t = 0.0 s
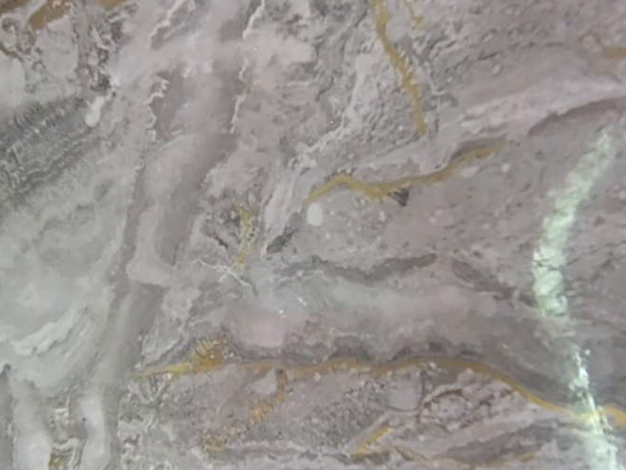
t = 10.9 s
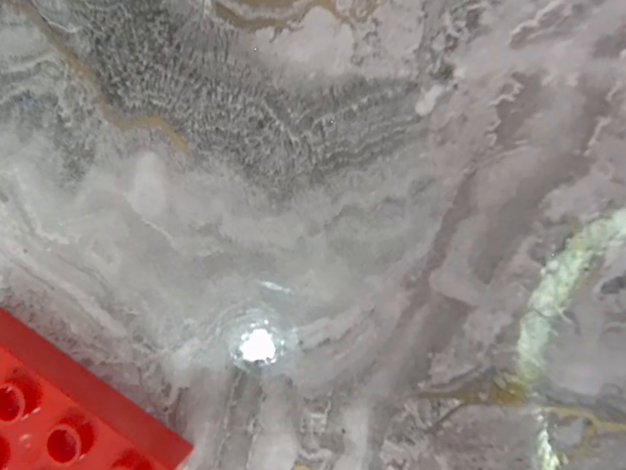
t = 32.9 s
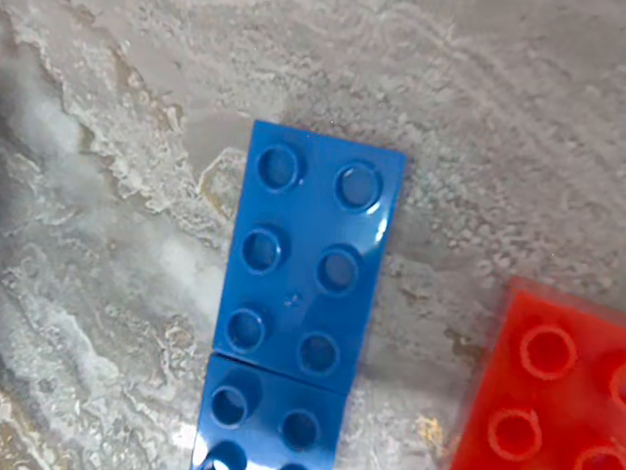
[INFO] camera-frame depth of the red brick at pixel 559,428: 12.4 cm.
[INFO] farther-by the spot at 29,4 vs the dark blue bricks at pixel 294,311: 2.7 cm.
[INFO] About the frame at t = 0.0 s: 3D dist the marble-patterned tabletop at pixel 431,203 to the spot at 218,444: 7.9 cm.
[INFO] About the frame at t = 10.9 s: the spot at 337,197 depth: 15.7 cm.
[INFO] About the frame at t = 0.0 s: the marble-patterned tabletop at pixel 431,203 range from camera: 15.4 cm.
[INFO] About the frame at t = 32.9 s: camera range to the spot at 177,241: 15.8 cm.
